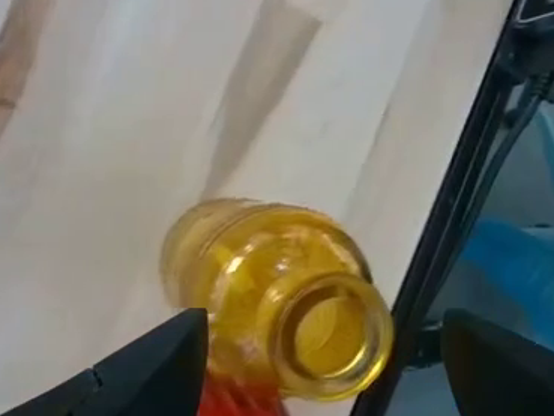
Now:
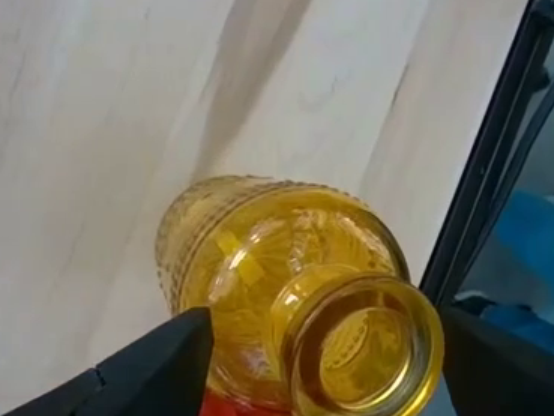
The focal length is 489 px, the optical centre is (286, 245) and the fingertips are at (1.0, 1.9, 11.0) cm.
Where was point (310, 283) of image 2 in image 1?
[289, 282]
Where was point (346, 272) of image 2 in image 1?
[317, 273]
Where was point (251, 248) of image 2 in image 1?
[245, 256]
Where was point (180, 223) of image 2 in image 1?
[187, 236]
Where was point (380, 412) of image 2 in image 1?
[346, 377]
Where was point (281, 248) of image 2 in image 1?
[270, 257]
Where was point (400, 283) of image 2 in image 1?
[360, 282]
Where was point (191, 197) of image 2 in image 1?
[194, 216]
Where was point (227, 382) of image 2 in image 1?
[225, 364]
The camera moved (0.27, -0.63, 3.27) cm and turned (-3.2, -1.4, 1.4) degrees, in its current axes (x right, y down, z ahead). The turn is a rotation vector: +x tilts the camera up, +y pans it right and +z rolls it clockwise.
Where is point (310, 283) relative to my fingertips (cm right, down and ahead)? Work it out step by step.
Match in image 1: (289, 282)
Lens distortion: small
Without the rotation = (289, 282) rotated by (3.2, 1.4, -1.4) degrees = (301, 254)
Shift in y = 254 - 283 = -29 px
Pixels from centre = 254 - 245 = 9 px
Depth = (focal length * move down - pixels from centre * move ahead) / shift = (489 * (-0.63) - 9 * 3.27) / (-29) = (-308.07 - 29.43) / (-29) = -337.5 / (-29) = 11.6 cm
Right of the camera = (x - centre x) * depth / focal length = (310 - 286) * 11.6 / 489 = 0.6 cm
Down from the camera = (y - centre y) * depth / focal length = (283 - 245) * 11.6 / 489 = 0.9 cm
From the fingertips = (right, down, depth) - fingertips = (0.6, 0.9, 11.6) - (1.0, 1.9, 11.0) = (-0.4, -1.0, 0.6) cm
Between the fingers? maybe
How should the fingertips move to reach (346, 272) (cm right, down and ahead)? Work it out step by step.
Match in image 1: (317, 273)
Lens distortion: small
Without the rotation = (317, 273) rotated by (3.2, 1.4, -1.4) degrees = (329, 245)
Shift in y = 245 - 272 = -27 px
Pixels from centre = 245 - 245 = 0 px
Depth = (focal length * move down - pixels from centre * move ahead) / shift = (489 * (-0.63) - 0 * 3.27) / (-27) = (-308.07 - 0) / (-27) = -308.07 / (-27) = 11.4 cm
Right of the camera = (x - centre x) * depth / focal length = (346 - 286) * 11.4 / 489 = 1.4 cm
Down from the camera = (y - centre y) * depth / focal length = (272 - 245) * 11.4 / 489 = 0.6 cm
From the fingertips = (right, down, depth) - fingertips = (1.4, 0.6, 11.4) - (1.0, 1.9, 11.0) = (0.4, -1.3, 0.4) cm
Between the fingers? maybe
